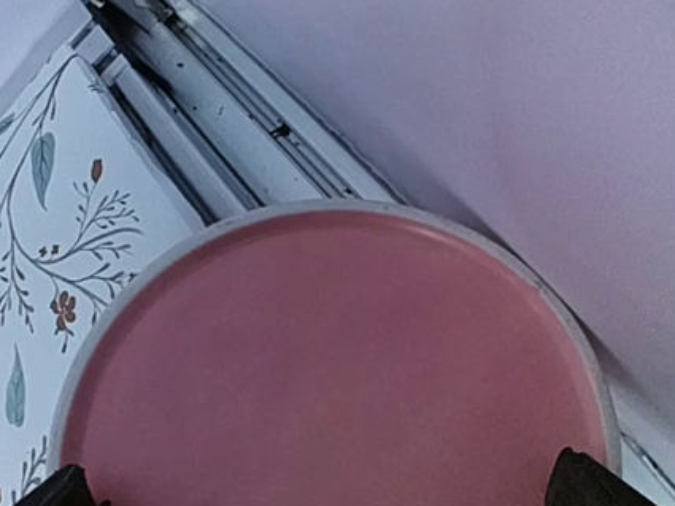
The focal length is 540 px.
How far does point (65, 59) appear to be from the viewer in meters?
0.203

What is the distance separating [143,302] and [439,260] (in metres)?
0.064

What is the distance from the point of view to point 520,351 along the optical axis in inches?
4.10

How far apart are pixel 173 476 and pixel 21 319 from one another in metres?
0.125

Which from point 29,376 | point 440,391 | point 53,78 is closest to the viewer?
point 440,391

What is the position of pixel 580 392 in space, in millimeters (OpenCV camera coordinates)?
(48, 28, 98)

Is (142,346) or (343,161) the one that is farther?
(343,161)

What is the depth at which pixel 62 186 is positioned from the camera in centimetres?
18.8

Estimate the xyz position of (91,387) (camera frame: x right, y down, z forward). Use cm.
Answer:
(-5.2, 2.9, 10.5)

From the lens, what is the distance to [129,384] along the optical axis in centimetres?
10.5

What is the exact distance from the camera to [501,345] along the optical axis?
105mm

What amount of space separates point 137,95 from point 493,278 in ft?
0.549

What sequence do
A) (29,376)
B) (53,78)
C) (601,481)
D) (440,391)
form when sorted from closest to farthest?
(601,481) < (440,391) < (29,376) < (53,78)

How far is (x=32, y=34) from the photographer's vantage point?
0.756 ft

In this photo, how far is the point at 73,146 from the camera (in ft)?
0.625

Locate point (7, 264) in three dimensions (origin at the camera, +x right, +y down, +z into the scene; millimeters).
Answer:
(-133, 6, 191)

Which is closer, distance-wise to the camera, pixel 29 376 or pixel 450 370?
pixel 450 370

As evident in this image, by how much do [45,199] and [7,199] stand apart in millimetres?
26

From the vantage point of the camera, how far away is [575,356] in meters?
0.101

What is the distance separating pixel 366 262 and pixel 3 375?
0.159 metres

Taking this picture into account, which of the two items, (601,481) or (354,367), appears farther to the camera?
(354,367)

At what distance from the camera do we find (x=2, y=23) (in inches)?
8.42
